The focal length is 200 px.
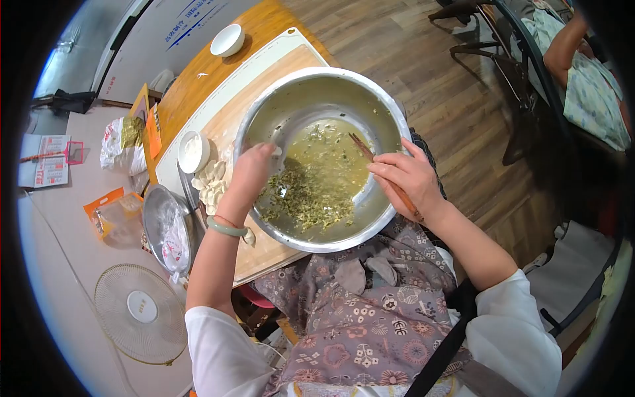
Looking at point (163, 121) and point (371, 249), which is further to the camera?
point (163, 121)

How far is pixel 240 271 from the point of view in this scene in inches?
21.85

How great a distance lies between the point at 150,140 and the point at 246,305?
36.29 inches

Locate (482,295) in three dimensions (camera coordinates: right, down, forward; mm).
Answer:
(232, 154, 217)

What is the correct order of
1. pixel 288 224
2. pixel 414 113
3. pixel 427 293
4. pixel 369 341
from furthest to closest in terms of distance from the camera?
1. pixel 414 113
2. pixel 288 224
3. pixel 427 293
4. pixel 369 341

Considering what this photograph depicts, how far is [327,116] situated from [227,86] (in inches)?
14.87

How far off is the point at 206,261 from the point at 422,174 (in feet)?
1.078

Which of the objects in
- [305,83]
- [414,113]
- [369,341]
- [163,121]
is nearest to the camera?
[369,341]

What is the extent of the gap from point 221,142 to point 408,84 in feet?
3.003

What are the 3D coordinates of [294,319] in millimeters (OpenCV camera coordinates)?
(-95, 340, 476)

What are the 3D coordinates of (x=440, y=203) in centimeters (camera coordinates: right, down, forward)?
(16.0, 1.3, 26.4)

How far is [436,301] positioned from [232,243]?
12.43 inches

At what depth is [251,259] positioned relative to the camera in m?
0.534

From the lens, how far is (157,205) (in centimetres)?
56.7

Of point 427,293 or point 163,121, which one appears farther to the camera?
point 163,121

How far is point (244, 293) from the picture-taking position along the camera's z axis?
0.883 metres

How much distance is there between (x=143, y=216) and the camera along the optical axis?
1.856 ft

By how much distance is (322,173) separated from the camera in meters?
0.462

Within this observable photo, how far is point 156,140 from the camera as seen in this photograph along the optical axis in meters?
0.630

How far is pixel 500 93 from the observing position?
0.769 m

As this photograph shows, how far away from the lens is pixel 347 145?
1.472 ft

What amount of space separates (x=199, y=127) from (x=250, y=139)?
351 millimetres

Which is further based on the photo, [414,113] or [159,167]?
[414,113]
